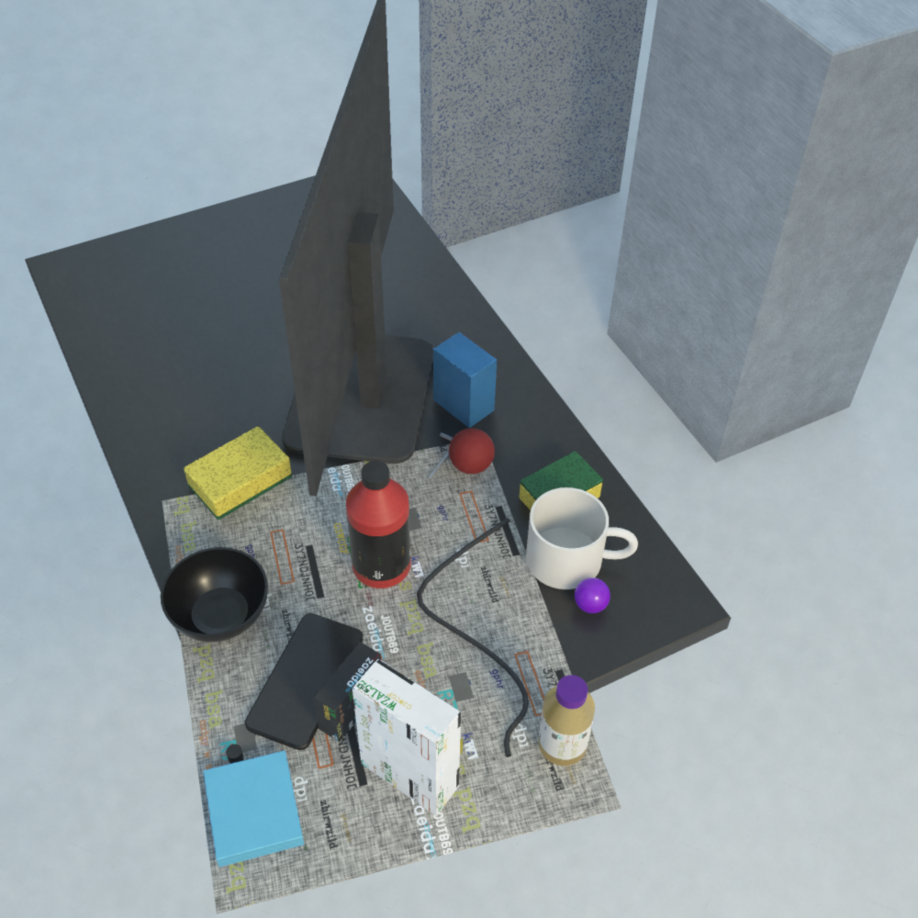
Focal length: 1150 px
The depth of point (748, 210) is 2.17 metres.
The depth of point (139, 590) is 2.37 metres.
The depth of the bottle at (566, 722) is 1.12 metres.
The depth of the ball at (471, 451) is 1.39 metres.
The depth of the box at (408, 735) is 1.06 metres.
